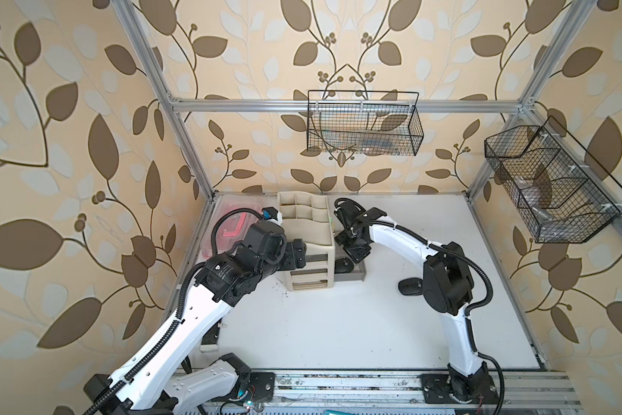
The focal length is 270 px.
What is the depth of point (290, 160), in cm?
113.1
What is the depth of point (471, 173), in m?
1.183
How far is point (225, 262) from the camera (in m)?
0.474
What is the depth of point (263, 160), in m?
1.130
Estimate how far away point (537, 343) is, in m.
0.872
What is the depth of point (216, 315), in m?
0.450
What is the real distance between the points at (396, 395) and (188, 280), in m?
0.628
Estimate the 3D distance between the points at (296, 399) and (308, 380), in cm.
5.5
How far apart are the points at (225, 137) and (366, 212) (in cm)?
66.3
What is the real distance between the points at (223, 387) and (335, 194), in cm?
87.5
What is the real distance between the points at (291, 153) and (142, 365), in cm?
87.5
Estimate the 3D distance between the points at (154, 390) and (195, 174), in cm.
92.8
